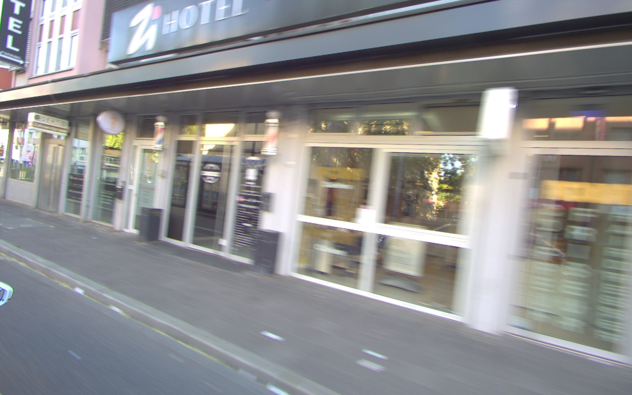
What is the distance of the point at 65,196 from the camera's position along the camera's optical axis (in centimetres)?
1003

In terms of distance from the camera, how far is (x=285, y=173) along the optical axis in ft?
19.1

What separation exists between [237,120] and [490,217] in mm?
5981

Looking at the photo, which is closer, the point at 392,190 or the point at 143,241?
the point at 143,241

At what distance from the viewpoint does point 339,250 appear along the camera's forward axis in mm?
6224

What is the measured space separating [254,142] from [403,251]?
3.49 metres

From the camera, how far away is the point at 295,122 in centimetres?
570

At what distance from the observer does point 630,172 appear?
469 centimetres

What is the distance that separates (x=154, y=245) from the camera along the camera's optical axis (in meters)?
7.28

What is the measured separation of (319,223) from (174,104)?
426 cm

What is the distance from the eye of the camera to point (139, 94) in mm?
6635

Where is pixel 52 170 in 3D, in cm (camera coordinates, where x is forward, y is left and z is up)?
(1055, 862, 114)

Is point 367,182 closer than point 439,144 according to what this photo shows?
No

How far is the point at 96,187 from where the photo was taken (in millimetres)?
9236

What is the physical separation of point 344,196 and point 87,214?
7.44 m

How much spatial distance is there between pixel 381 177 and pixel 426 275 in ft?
12.7

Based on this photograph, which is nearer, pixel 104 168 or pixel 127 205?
pixel 127 205

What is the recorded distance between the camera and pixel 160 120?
7361mm

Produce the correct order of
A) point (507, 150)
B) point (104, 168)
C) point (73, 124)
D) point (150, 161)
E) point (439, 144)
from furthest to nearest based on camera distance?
1. point (73, 124)
2. point (104, 168)
3. point (150, 161)
4. point (439, 144)
5. point (507, 150)

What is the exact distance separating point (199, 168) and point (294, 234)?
286 centimetres

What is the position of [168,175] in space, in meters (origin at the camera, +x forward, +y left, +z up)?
(7.54, 3.45, 0.69)

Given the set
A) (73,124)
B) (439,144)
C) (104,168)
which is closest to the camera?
(439,144)

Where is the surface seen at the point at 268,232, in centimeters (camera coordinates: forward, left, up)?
(585, 88, -45)
